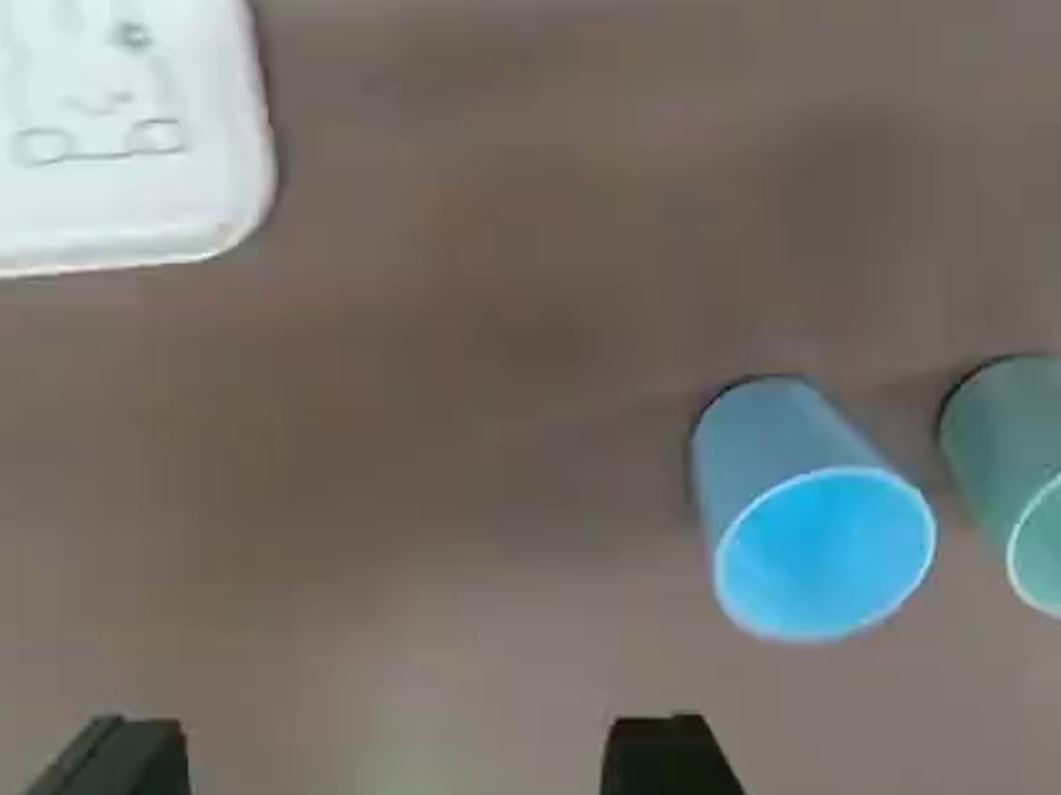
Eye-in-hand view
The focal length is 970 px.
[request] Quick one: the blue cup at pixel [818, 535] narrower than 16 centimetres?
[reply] yes
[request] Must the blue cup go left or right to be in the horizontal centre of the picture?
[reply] left
